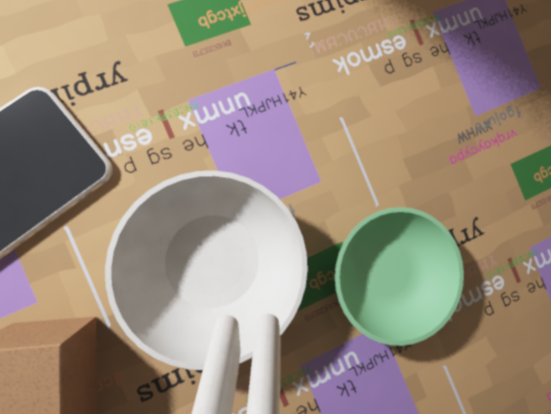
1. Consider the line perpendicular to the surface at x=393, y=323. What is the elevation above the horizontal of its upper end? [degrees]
39
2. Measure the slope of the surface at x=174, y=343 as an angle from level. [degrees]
67
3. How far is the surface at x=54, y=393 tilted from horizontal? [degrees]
1
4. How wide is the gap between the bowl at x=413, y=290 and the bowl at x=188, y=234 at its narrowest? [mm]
23
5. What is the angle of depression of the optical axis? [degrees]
83
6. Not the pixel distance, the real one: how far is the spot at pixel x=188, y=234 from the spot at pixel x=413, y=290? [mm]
164
